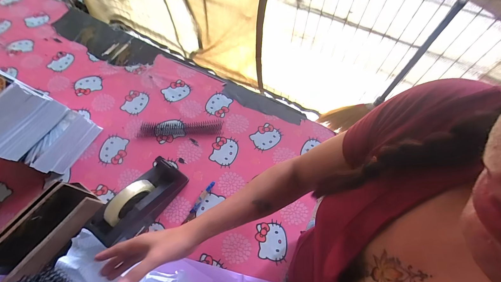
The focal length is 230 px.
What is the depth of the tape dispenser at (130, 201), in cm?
50.5
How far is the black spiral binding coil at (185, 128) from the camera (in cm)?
64.9
